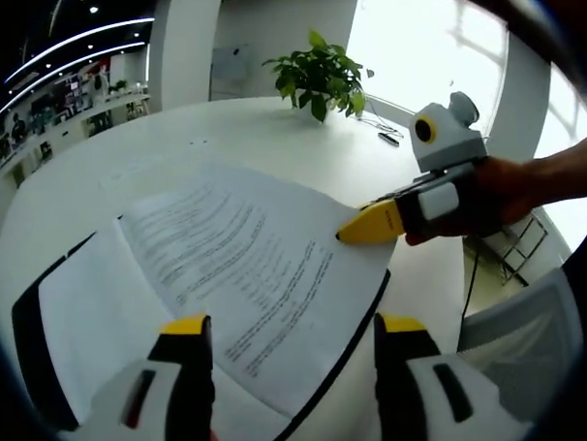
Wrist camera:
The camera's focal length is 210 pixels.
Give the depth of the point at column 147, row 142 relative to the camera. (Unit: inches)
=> about 16.4 inches
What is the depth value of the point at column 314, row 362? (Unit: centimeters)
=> about 13.1 centimeters
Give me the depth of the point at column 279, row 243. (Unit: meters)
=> about 0.219 meters
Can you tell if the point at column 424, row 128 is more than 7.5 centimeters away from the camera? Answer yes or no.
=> yes
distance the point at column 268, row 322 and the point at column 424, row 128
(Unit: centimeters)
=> about 22.7 centimeters
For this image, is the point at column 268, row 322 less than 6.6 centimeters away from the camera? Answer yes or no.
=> no
